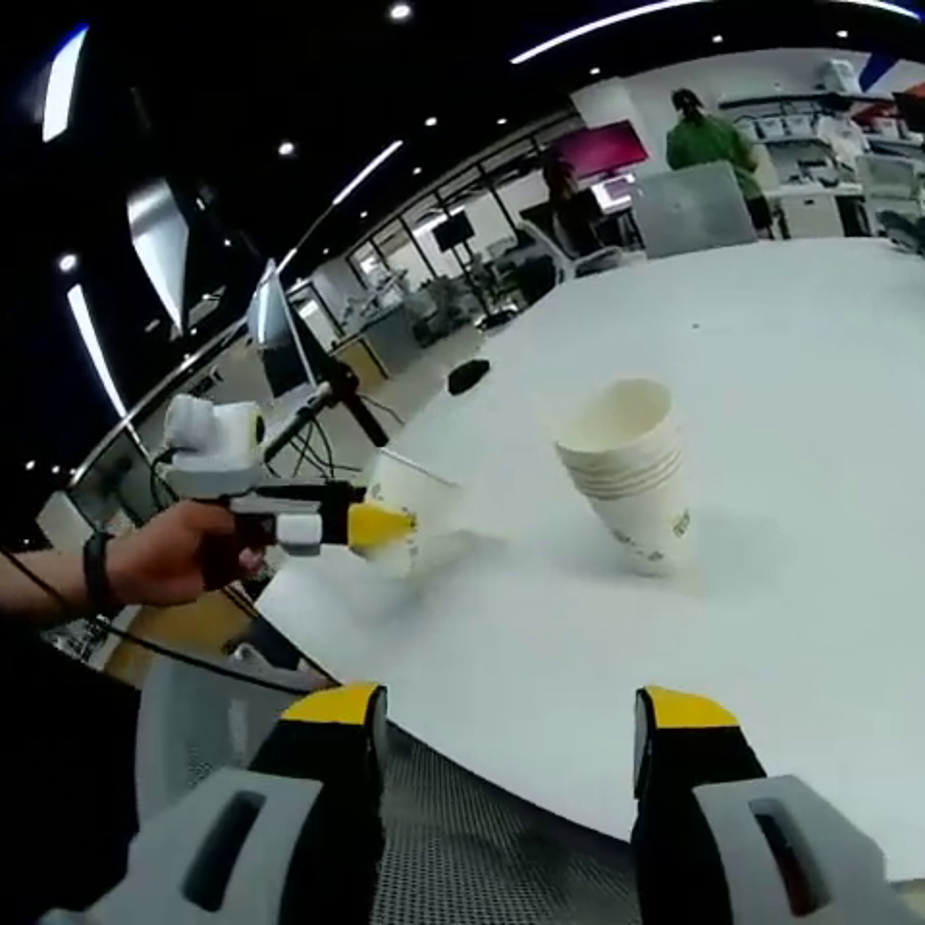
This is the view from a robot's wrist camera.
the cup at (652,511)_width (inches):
2.3
